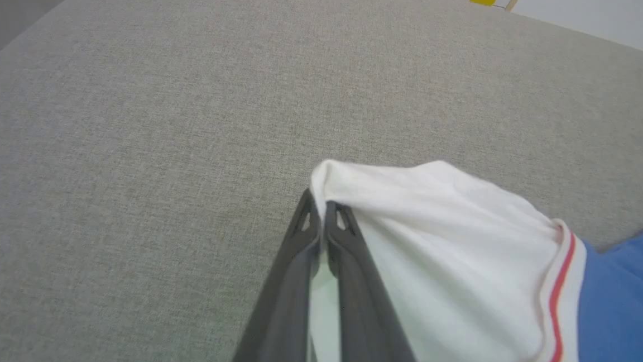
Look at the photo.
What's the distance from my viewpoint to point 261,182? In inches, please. Looks like 6in.
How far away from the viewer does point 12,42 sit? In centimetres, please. Point 12,42 sits about 20cm away.
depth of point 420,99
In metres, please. The depth is 0.21m.
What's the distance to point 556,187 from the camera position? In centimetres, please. 19cm from the camera.
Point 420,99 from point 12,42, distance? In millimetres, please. ~339mm
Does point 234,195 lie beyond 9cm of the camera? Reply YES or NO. YES
